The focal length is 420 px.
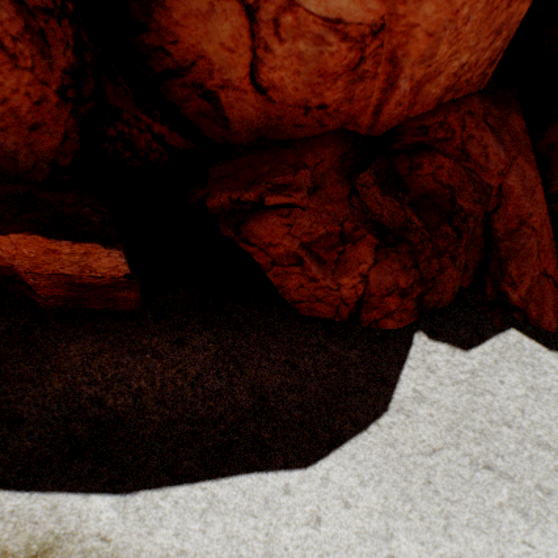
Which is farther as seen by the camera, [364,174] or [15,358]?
[364,174]

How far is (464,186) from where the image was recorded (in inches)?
491

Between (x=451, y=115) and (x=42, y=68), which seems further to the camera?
(x=451, y=115)

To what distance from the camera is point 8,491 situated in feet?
21.8

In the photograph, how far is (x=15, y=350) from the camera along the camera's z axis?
7.75 meters

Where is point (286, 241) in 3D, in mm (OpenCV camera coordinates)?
(193, -873, 10805)

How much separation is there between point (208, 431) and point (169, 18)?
11386 mm

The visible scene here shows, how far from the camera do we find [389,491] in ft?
26.7

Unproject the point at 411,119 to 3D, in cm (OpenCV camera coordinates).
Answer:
(417, -486, 1380)

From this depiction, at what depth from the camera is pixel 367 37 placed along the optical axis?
12.4m

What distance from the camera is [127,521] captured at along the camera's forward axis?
677cm

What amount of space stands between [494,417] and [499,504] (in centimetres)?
225

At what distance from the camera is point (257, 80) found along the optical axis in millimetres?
13058

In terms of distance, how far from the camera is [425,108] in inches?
541

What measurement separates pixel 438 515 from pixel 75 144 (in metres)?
12.4

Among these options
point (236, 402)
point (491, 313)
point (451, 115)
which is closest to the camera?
point (236, 402)

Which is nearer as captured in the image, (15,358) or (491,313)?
(15,358)

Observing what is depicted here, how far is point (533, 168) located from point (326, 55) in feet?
25.0

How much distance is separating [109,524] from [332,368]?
5.64 meters

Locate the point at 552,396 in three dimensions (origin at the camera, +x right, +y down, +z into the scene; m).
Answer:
(7.80, 3.38, 11.52)

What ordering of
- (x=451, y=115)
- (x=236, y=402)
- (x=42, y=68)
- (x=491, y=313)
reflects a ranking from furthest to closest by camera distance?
(x=451, y=115) → (x=491, y=313) → (x=42, y=68) → (x=236, y=402)

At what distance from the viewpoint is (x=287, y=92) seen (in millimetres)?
13226

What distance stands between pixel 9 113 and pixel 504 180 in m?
13.6
